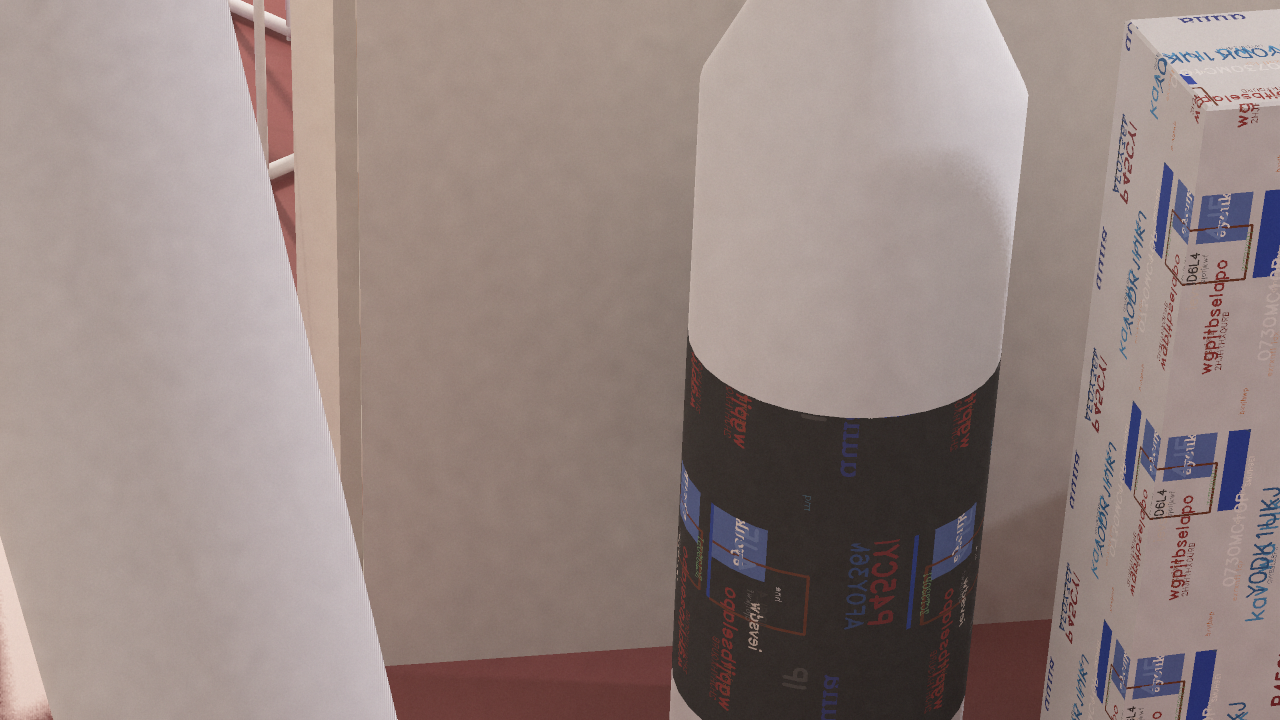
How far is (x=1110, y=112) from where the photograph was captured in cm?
93.9

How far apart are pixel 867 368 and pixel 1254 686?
0.13m

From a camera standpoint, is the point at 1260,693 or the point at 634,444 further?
the point at 634,444

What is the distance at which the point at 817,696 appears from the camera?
34.86 inches

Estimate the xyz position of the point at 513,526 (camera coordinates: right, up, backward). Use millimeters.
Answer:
(-40, -52, -978)

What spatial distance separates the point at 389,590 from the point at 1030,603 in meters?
0.21

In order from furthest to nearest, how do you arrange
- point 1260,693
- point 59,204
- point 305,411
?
point 1260,693 > point 305,411 > point 59,204

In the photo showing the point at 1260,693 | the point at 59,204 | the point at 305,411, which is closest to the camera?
the point at 59,204

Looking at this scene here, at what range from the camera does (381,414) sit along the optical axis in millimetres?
950

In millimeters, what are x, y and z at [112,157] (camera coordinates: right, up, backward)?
(-89, 34, -528)

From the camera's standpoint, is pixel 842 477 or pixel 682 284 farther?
pixel 682 284

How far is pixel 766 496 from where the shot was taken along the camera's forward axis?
2.815 feet

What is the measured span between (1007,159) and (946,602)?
0.450 ft

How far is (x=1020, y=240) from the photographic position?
956mm

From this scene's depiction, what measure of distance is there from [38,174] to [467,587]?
0.47 metres

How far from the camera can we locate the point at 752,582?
2.867ft

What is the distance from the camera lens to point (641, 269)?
0.94 meters

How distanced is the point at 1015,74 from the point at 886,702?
0.610 ft

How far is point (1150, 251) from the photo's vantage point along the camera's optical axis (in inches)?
30.32

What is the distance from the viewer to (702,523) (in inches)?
34.73

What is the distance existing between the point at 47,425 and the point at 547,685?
459mm

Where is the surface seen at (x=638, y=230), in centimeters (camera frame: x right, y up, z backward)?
(0.0, 3.9, -93.2)
